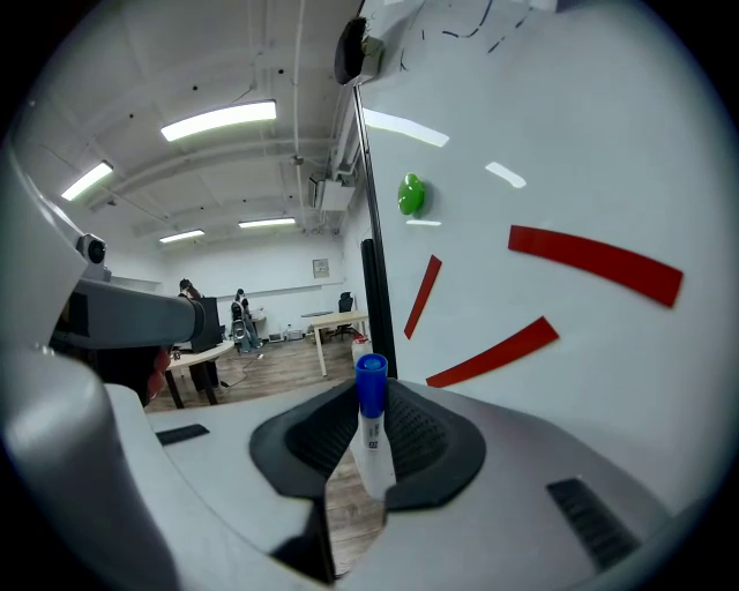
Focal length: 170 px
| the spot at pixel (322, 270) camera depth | 4.76 m |
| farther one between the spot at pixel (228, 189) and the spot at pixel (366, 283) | the spot at pixel (228, 189) |
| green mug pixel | can't see any green mug |
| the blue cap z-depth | 0.10 m |
